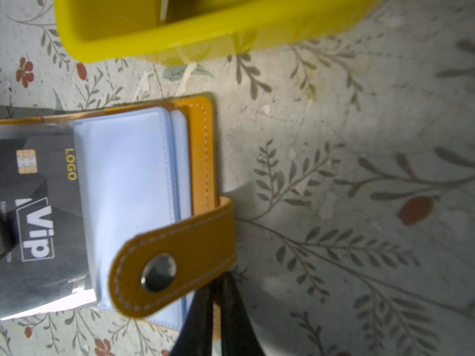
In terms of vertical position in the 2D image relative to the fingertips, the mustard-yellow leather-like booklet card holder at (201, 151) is further up.
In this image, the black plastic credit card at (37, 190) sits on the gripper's left.
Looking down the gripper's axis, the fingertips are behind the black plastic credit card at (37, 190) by 30 millimeters.
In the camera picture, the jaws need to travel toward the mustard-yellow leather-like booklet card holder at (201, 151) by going up.
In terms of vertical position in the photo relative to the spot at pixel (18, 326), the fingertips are further up.
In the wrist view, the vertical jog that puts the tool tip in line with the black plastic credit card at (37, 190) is 28 millimeters up.
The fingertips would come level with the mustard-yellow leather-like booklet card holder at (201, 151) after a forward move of 20 millimeters.
